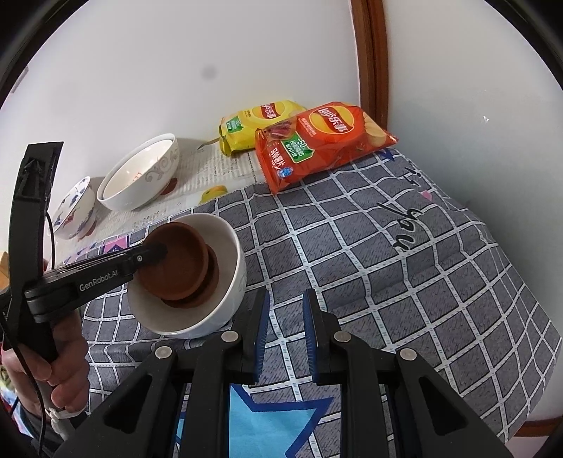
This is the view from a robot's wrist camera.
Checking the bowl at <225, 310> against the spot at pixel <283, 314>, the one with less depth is the bowl at <225, 310>.
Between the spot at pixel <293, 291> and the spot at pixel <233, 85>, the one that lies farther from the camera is the spot at pixel <233, 85>.
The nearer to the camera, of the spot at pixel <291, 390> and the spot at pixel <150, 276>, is the spot at pixel <291, 390>.
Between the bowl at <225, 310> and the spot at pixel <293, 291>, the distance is 6.7 cm.
